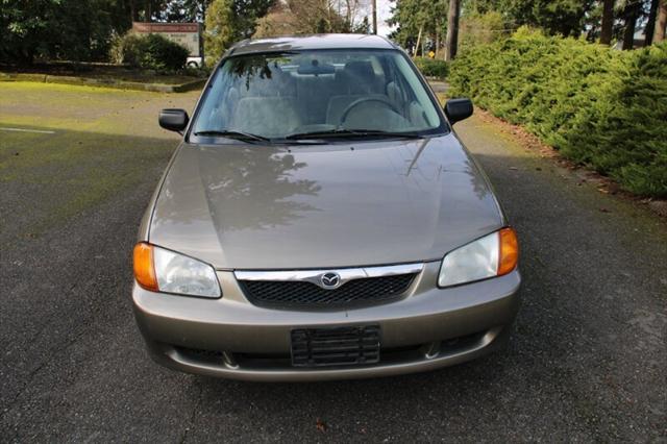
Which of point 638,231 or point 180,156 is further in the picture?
point 638,231

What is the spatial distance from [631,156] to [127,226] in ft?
16.4

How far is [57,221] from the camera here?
16.3ft

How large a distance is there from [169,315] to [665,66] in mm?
5426

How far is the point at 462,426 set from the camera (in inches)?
92.0

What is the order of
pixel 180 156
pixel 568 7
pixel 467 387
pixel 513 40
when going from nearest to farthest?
pixel 467 387
pixel 180 156
pixel 513 40
pixel 568 7

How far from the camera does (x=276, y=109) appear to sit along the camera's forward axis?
11.2 feet

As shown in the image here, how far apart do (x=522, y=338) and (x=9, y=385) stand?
8.73 feet

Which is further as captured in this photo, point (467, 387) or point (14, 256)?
point (14, 256)

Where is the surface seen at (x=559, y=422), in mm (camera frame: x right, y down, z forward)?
(980, 871, 2350)

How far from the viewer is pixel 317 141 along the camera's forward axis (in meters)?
3.12

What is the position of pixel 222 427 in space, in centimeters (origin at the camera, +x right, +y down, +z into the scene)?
(-49, 90, 237)

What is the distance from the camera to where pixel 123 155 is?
7562 mm

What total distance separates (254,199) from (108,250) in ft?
7.50

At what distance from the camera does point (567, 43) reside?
815 centimetres

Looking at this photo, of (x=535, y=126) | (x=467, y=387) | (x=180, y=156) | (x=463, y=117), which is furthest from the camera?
(x=535, y=126)

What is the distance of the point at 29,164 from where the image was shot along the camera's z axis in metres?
7.03

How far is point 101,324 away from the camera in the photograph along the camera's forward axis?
3.20 meters

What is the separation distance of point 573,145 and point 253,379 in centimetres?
602

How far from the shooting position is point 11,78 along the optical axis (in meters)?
14.9

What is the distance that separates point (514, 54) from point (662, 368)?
825 centimetres

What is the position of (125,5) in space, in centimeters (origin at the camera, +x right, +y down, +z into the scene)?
(-1596, -1660, 4153)

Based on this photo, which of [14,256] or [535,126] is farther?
[535,126]
